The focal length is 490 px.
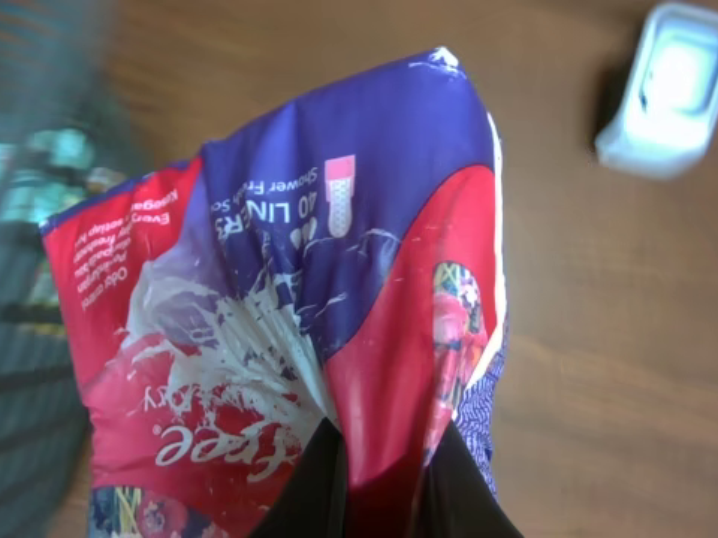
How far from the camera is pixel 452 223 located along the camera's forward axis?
8.1 cm

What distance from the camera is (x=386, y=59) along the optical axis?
1.645 ft

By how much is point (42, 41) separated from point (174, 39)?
11.7 cm

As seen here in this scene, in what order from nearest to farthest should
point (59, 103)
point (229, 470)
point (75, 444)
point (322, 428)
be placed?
point (322, 428) < point (229, 470) < point (75, 444) < point (59, 103)

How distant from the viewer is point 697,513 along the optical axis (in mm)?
461

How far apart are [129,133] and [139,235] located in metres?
0.402

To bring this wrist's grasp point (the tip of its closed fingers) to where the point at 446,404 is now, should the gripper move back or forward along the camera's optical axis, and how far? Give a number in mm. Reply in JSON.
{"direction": "back", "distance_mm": 23}

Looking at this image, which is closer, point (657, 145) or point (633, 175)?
point (657, 145)

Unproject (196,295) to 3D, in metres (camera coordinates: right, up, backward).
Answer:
(-0.038, -0.006, -0.115)

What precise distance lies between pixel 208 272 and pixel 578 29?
56.4 cm

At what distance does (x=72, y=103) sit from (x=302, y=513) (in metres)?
0.503

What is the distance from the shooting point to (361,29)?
505mm

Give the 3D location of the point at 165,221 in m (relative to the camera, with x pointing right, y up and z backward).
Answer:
(-0.047, 0.011, -0.118)

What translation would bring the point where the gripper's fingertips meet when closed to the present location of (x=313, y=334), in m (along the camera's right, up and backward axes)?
(-0.009, 0.023, 0.013)

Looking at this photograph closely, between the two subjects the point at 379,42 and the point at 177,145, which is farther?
the point at 379,42

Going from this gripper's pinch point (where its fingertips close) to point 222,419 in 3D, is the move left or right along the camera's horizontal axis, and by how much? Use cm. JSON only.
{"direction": "left", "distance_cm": 3.4}

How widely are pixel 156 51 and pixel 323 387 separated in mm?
505

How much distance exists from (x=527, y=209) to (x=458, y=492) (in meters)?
0.467

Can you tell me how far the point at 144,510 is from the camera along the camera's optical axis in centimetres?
11.6

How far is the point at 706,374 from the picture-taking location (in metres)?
0.482

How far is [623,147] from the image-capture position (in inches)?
19.18

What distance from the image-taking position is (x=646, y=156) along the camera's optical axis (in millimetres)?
493

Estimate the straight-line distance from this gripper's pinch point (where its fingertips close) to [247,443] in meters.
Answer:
0.033

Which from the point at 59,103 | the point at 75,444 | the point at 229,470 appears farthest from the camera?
the point at 59,103

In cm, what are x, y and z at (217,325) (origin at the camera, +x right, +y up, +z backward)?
(-3.3, -1.3, -11.4)

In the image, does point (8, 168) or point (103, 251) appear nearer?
point (103, 251)

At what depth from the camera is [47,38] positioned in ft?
1.514
